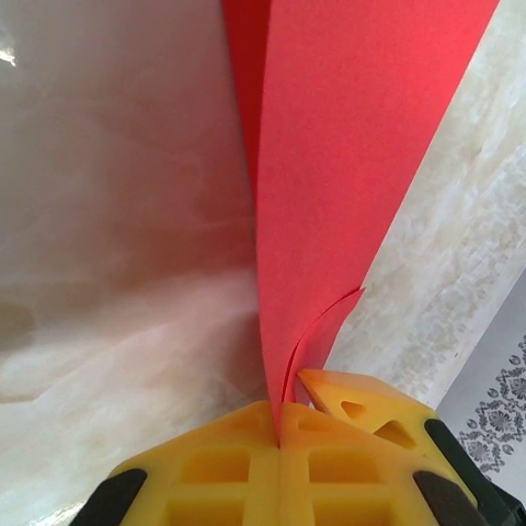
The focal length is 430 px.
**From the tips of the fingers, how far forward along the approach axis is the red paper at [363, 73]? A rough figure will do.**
Ignoring sideways offset, the red paper at [363, 73] is ahead of the fingertips along the gripper's pointing direction by 44 millimeters.

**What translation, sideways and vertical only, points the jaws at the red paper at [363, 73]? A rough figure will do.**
For the TCP to aim directly at the red paper at [363, 73], the required in-plane correction is 20 millimeters to the right and 68 millimeters up.

